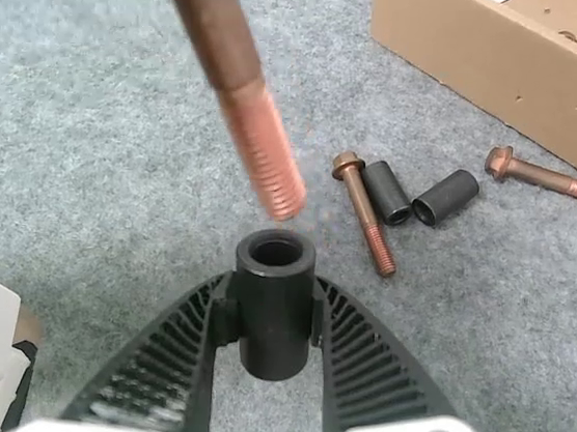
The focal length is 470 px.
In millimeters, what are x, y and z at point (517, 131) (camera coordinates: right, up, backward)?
(141, 52, -291)

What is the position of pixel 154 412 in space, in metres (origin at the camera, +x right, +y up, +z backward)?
(-0.023, -0.034, -0.083)

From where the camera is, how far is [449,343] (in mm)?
233

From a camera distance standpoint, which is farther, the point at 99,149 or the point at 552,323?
the point at 99,149

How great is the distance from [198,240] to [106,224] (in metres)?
0.05

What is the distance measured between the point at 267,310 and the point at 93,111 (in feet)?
0.81

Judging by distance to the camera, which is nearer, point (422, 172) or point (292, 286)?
point (292, 286)

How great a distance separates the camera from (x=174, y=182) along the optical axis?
0.28 metres

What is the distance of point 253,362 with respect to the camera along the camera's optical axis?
12.8 centimetres

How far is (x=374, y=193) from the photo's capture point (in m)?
0.26

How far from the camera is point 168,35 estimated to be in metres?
0.34

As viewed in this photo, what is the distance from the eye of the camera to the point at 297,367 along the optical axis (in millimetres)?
131

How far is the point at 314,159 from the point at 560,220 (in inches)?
5.57

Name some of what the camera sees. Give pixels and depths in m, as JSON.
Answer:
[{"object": "black sleeve", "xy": [275, 303], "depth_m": 0.113}]

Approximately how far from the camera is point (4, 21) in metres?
0.35

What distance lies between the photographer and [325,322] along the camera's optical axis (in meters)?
0.11

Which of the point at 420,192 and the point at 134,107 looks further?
the point at 134,107
